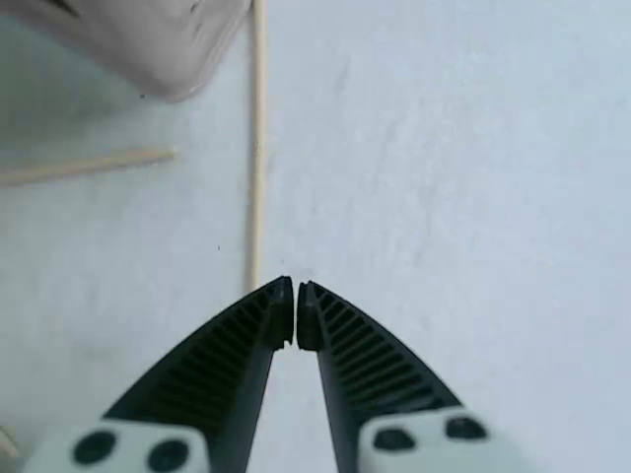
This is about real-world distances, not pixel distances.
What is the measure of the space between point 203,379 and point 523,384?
21.4cm

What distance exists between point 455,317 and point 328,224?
0.281ft

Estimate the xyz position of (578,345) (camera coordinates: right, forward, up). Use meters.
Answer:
(0.143, 0.253, -0.061)

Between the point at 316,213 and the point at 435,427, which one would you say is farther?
the point at 316,213

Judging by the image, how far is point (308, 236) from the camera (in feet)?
0.725

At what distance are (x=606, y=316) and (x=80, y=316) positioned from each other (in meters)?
0.278

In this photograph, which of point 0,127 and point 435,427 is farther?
point 0,127

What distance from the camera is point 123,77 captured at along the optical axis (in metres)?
0.200

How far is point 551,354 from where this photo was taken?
0.821 feet

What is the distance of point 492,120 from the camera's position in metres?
0.234

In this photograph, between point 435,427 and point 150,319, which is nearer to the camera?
point 435,427

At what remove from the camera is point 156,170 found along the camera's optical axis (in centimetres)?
20.7

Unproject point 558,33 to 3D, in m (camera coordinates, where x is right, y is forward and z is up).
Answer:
(0.124, 0.238, 0.109)

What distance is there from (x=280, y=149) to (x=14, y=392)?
16.6 cm

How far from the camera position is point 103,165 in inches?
7.88

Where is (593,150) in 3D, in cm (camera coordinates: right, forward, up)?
(14.7, 24.6, 4.8)

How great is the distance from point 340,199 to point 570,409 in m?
0.180

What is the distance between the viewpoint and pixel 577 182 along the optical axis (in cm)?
24.5

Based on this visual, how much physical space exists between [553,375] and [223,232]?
199 millimetres

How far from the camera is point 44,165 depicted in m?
0.198

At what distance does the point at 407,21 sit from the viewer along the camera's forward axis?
22.3cm
